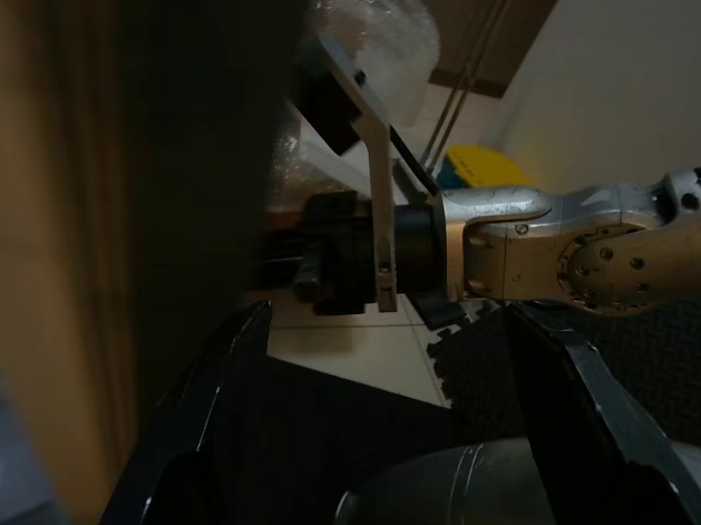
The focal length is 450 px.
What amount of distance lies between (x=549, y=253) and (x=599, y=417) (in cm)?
17.1

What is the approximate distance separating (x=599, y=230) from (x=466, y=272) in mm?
68

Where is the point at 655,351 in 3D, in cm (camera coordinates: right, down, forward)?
(55.9, 16.3, 79.4)

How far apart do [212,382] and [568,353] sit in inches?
2.46

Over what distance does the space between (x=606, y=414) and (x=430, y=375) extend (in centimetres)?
93.0

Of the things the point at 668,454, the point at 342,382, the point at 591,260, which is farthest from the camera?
the point at 342,382

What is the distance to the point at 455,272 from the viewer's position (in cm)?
23.5

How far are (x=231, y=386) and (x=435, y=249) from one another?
0.18m

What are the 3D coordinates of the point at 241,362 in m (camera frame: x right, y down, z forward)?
(-0.021, 0.020, 0.087)

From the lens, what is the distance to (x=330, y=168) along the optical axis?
2.548ft

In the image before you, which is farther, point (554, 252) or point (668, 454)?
point (554, 252)

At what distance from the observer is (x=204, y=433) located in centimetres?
6.6

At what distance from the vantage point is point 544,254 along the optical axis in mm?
225

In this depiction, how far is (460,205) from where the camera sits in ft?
0.75

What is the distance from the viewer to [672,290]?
0.22 m

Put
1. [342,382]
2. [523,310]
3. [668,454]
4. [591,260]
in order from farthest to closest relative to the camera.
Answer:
1. [342,382]
2. [591,260]
3. [523,310]
4. [668,454]

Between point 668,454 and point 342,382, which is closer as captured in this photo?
point 668,454

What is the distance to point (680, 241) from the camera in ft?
0.67

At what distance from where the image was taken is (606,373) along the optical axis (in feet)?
0.24

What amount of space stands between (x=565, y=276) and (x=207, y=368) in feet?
0.67

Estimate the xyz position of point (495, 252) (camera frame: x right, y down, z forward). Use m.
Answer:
(0.076, -0.005, 0.229)

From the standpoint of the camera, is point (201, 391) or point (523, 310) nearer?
point (201, 391)

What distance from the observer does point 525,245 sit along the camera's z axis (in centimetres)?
22.4
